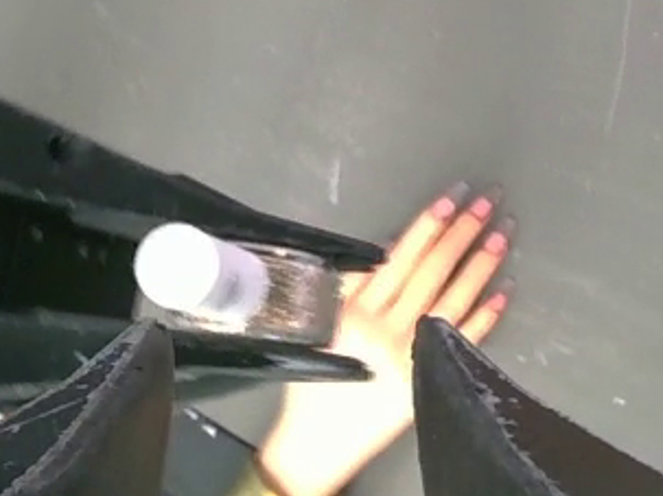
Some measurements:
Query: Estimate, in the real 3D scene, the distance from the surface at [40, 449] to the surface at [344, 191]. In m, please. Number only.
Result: 0.438
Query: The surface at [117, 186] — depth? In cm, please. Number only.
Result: 19.7
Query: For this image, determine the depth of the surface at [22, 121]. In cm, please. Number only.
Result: 18.8
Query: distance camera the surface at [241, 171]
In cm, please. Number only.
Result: 54.9
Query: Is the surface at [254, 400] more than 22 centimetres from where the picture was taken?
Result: yes
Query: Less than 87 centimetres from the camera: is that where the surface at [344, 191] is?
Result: yes
